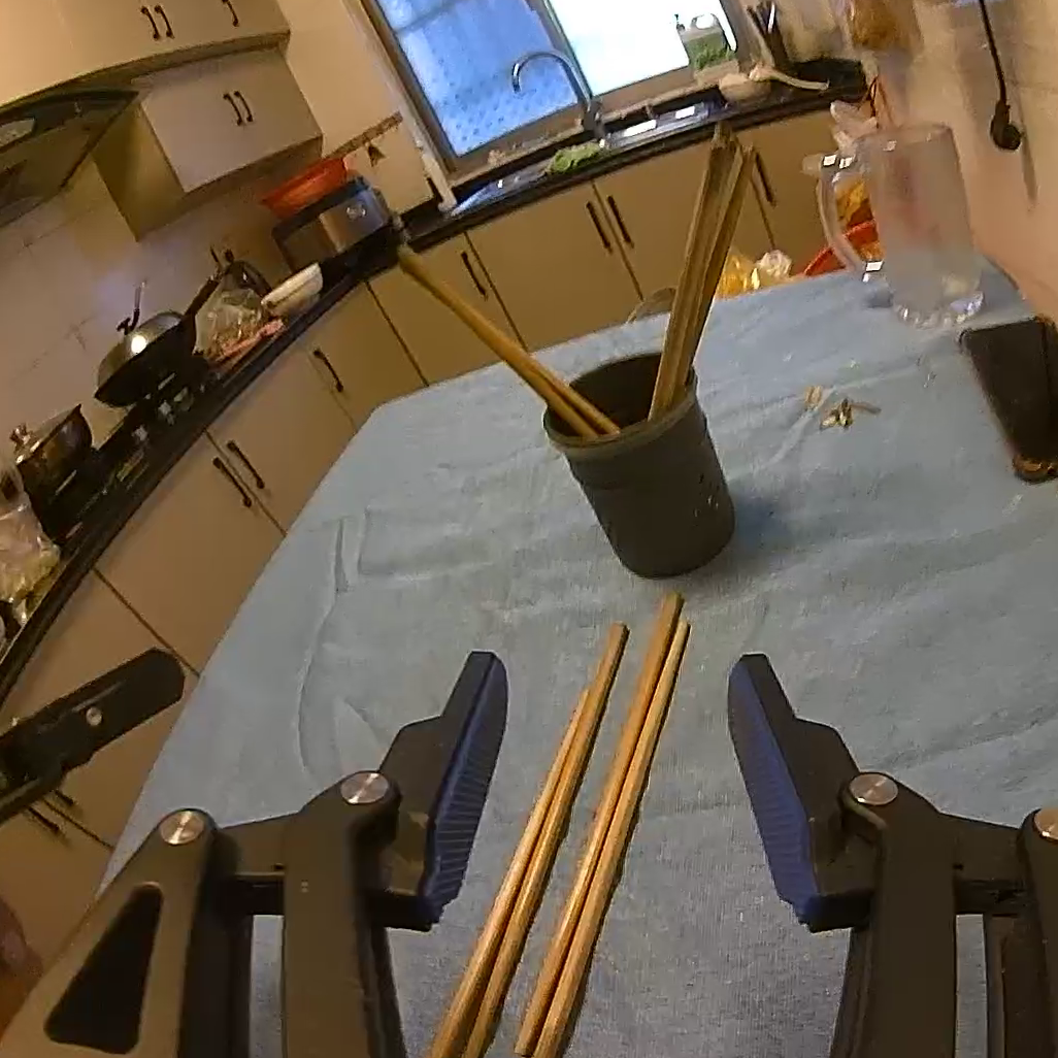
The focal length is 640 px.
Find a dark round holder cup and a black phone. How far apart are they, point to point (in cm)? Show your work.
Dark round holder cup: pixel (656, 488), depth ≈ 31.3 cm
Black phone: pixel (1057, 419), depth ≈ 30.4 cm
Offset in the image plane ≈ 24.3 cm
Depth offset = 31.3 - 30.4 = 0.9 cm
Total distance = sqrt(offset in the image plane^2 + depth offset^2) = sqrt(24.3^2 + 0.9^2) = 24.3 cm
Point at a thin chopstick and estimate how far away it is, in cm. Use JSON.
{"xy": [576, 967], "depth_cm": 19.3}
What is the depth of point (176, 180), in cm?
125.4
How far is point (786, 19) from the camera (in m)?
1.306
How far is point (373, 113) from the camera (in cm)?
178.2
